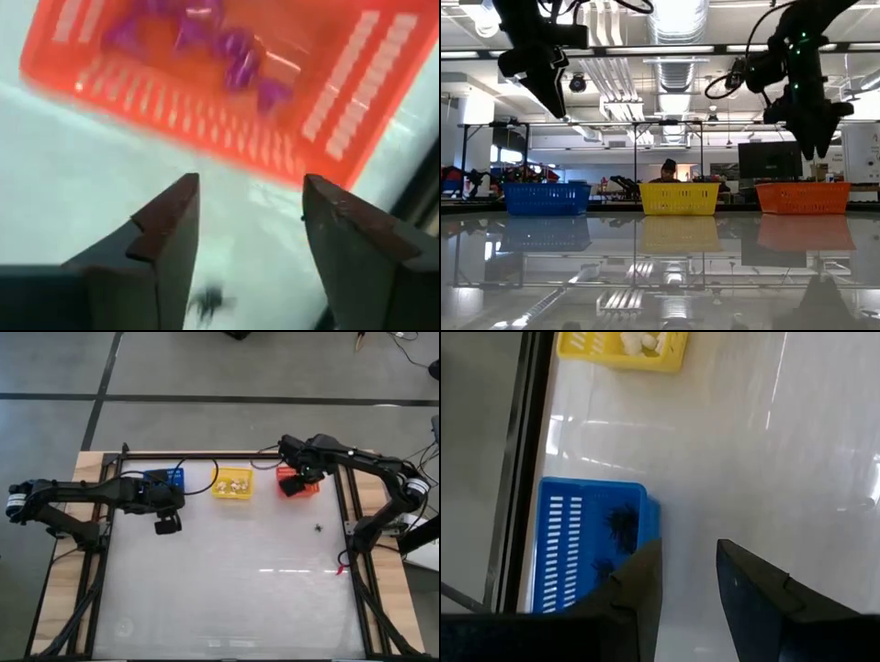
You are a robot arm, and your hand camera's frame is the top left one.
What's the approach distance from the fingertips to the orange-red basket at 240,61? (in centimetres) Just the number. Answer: 10.3
